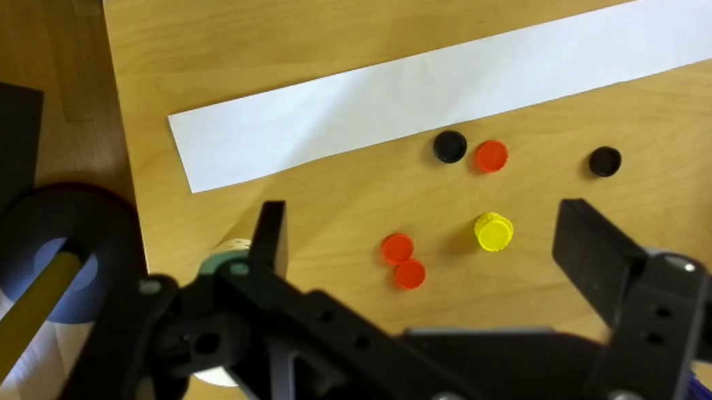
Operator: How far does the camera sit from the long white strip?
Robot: roughly 45.1 cm
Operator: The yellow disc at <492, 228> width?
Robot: roughly 3.6 cm
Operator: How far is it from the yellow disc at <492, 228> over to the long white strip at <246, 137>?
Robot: roughly 25.5 cm
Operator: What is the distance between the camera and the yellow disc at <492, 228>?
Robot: roughly 49.4 cm
